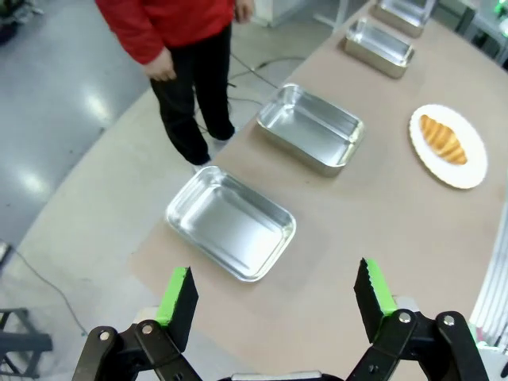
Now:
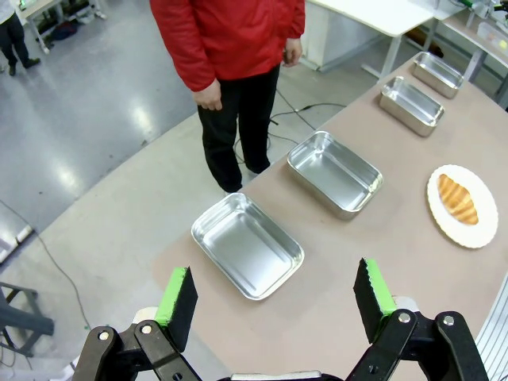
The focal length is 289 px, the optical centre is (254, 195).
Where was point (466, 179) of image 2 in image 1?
[448, 118]
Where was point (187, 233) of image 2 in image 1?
[162, 220]
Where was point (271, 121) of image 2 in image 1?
[229, 84]
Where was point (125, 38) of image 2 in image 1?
[66, 28]
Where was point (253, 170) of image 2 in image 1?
[218, 137]
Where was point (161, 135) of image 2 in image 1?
[117, 119]
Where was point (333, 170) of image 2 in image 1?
[308, 124]
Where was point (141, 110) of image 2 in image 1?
[93, 97]
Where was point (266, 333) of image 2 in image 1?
[269, 314]
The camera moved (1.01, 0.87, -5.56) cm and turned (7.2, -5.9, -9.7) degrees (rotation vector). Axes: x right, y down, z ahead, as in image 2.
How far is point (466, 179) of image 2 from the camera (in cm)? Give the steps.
In image 1: (448, 118)
Lens distortion: too large to triangulate
Depth by eye ≈ 59.2 cm
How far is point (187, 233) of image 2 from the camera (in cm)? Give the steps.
In image 1: (162, 220)
Lens distortion: small
With the camera's turn undone = (162, 220) rotated by (-7.2, 5.9, 9.7) degrees = (187, 242)
Parallax in y = 242 - 233 = 9 px, too small to triangulate
Depth by eye ≈ 55.0 cm
